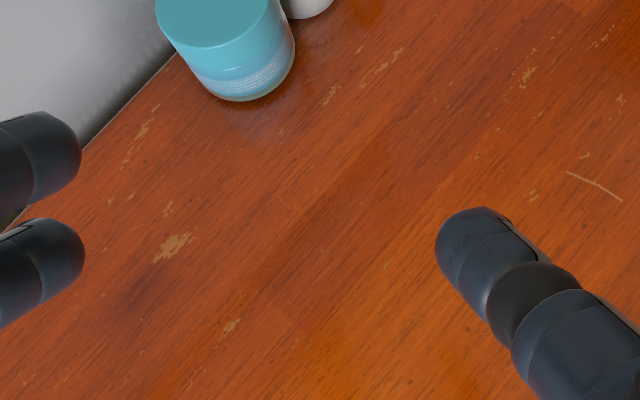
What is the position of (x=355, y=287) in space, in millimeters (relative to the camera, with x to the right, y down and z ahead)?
(17, 43, 296)

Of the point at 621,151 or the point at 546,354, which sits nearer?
the point at 546,354

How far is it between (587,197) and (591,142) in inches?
1.13

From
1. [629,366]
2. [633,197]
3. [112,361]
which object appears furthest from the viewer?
[112,361]

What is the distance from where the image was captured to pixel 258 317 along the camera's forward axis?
0.986 feet

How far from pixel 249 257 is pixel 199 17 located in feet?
0.399

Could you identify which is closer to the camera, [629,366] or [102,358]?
[629,366]

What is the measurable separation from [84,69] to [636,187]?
29.4 centimetres

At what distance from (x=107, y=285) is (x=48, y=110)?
10.4 cm

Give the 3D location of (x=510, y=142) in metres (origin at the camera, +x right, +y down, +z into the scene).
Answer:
(0.096, -0.029, 0.305)

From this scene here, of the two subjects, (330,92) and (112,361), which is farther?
(330,92)

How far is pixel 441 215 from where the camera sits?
300mm

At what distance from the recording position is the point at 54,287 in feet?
0.387

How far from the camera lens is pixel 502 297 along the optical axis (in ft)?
0.355

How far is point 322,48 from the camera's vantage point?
1.123ft

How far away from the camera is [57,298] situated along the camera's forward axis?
1.063 feet

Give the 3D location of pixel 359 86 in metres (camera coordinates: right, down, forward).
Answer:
(0.022, -0.062, 0.331)

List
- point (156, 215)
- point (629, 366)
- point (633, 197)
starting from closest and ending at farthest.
point (629, 366)
point (633, 197)
point (156, 215)

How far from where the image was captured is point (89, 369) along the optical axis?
0.308 metres

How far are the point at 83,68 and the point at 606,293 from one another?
0.960 ft

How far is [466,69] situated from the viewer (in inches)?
12.68

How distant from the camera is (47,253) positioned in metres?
0.116

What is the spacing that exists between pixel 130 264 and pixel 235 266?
0.059 meters
